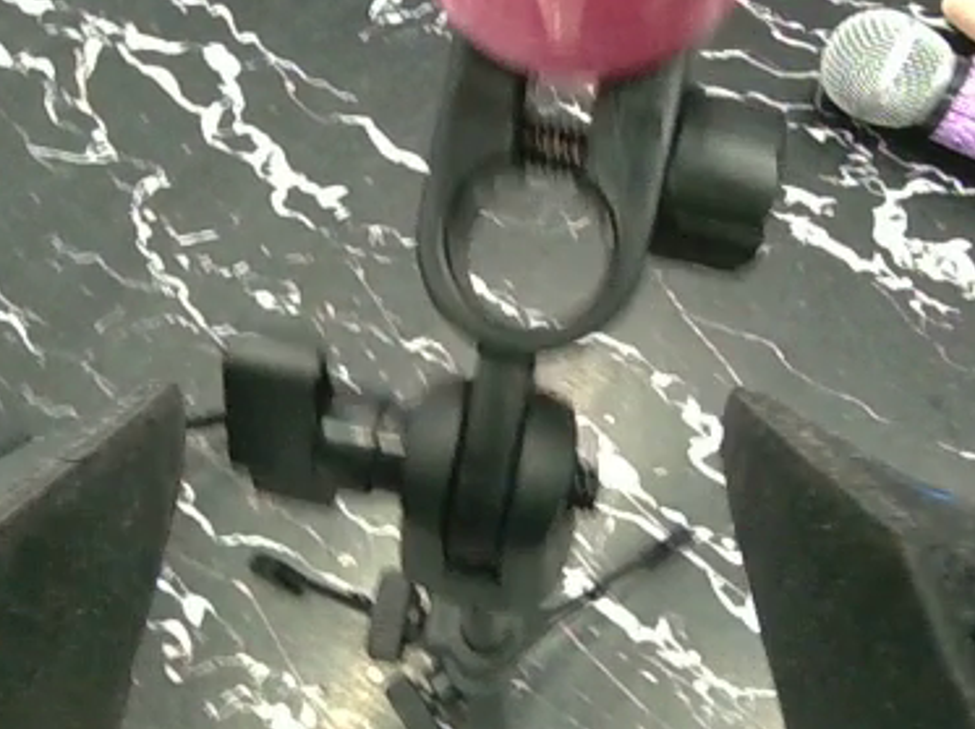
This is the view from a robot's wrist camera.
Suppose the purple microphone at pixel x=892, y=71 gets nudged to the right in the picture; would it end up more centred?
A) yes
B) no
B
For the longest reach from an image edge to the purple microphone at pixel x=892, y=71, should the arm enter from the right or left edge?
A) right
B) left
B
